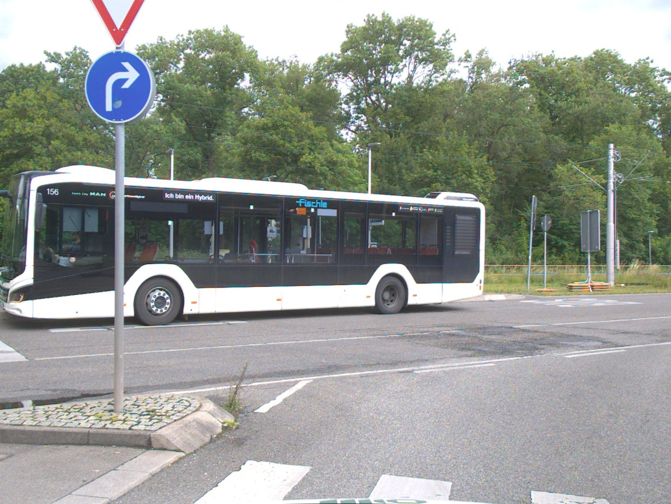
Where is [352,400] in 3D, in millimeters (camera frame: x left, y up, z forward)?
(-169, -1439, 6891)

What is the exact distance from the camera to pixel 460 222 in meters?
18.4

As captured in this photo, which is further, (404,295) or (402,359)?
(404,295)

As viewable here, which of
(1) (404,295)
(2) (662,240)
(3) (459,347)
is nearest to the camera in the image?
(3) (459,347)

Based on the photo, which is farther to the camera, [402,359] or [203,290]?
[203,290]

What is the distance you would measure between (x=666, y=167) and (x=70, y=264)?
2750 inches

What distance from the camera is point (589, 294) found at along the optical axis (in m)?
25.9

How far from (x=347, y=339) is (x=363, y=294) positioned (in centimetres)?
466

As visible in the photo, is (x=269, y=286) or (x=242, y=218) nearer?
(x=269, y=286)

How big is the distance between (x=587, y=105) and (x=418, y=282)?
60.6 meters

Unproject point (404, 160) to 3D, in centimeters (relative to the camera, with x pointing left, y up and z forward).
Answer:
(-682, 860, 6684)

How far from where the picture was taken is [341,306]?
16227mm

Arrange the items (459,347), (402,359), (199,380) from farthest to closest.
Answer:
(459,347) > (402,359) > (199,380)

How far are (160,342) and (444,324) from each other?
6483 millimetres

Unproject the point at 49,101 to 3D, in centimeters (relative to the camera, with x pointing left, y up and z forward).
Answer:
(2311, 1160, 5477)

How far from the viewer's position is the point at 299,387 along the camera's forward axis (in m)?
7.65

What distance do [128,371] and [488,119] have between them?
5732cm

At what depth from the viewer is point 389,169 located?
6803cm

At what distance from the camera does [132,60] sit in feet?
18.7

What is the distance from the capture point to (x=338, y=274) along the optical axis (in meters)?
16.2

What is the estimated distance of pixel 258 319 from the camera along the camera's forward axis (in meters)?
15.5

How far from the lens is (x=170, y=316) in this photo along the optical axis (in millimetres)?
14065

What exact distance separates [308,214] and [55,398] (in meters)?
11.5
